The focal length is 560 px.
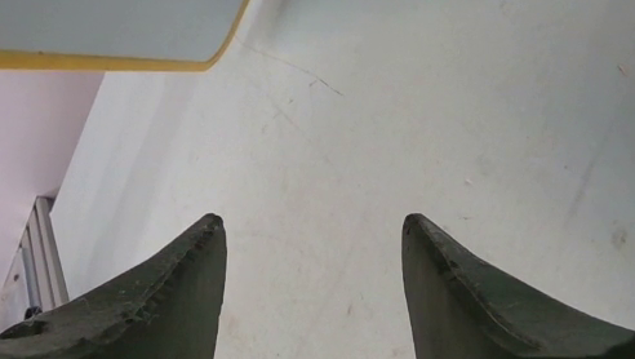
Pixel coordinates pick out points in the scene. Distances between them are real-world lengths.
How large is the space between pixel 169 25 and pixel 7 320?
0.59m

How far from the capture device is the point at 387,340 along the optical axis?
0.748 ft

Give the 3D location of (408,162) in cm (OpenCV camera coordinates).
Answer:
(3.9, -0.8, 23.9)

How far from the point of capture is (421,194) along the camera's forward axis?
230 millimetres

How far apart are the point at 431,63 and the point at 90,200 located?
1.366 ft

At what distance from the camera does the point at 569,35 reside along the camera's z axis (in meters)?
0.19

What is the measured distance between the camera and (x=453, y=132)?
22.3 centimetres

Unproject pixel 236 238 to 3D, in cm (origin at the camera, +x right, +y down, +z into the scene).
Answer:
(-4.8, 3.5, 33.1)

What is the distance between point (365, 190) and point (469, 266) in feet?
0.50

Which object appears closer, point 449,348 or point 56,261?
point 449,348

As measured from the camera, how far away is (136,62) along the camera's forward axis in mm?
245

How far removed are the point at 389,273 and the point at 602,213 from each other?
0.09 meters

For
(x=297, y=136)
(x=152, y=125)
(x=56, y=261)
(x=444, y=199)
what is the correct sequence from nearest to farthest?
1. (x=444, y=199)
2. (x=297, y=136)
3. (x=152, y=125)
4. (x=56, y=261)

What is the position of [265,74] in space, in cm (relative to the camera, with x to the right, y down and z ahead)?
(-3.2, -6.6, 34.4)

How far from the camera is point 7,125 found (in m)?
0.66

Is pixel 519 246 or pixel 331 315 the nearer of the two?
pixel 519 246

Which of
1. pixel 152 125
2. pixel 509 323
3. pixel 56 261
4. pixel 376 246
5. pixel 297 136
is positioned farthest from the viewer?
pixel 56 261

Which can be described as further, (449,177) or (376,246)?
(376,246)

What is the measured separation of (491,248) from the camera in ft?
0.66

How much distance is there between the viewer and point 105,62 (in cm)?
22.1

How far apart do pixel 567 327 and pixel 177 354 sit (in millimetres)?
63

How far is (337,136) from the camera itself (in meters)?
0.28

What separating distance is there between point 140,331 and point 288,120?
9.55 inches
